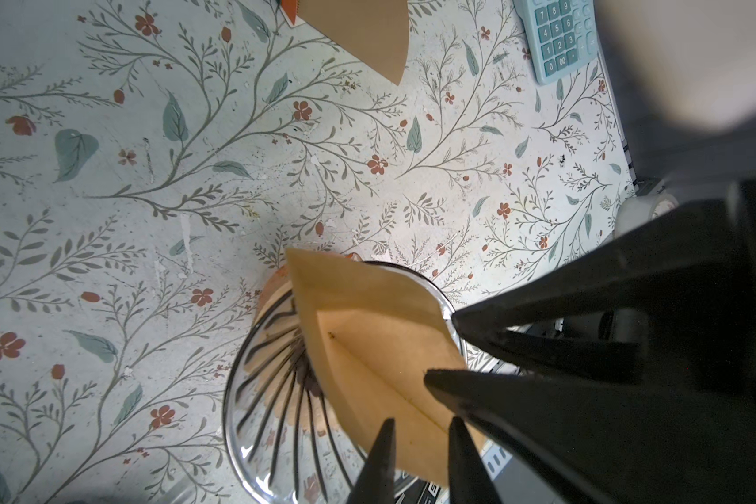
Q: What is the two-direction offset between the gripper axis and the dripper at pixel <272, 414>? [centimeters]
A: Left: 6.6 centimeters; down: 2.8 centimeters.
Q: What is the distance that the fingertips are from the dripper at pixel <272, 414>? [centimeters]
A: Approximately 7.8 centimeters.
